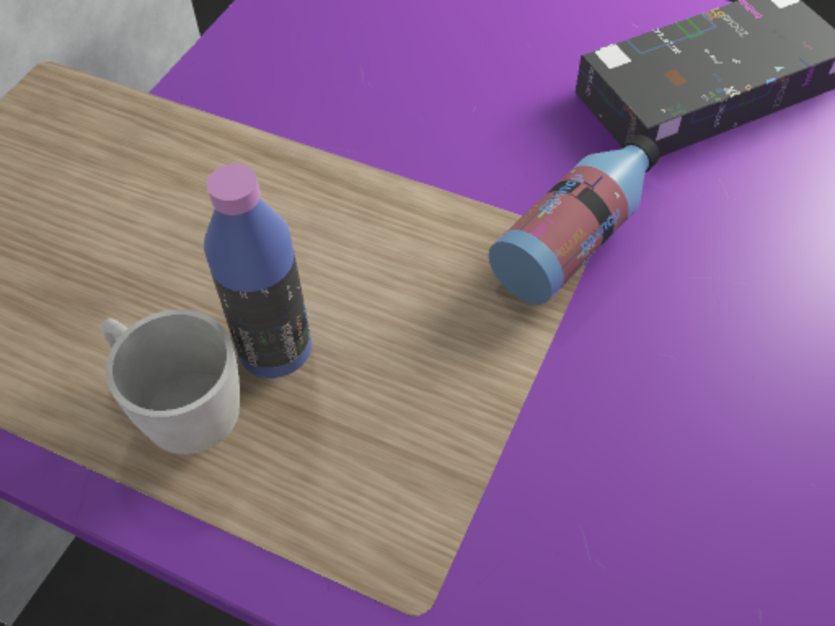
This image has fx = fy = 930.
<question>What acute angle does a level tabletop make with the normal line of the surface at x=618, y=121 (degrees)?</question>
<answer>0 degrees</answer>
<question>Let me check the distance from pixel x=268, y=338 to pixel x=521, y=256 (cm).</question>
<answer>19.5 centimeters</answer>
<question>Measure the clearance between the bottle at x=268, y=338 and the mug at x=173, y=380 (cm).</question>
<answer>0.8 centimeters</answer>
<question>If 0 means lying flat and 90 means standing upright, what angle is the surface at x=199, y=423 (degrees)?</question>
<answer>85 degrees</answer>
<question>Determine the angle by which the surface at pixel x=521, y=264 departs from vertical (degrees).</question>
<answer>0 degrees</answer>
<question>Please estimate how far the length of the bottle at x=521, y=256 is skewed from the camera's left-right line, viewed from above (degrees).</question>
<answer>49 degrees</answer>
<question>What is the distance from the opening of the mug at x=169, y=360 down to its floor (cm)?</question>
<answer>6.6 centimeters</answer>
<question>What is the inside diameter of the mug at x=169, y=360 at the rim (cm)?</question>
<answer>7.5 centimeters</answer>
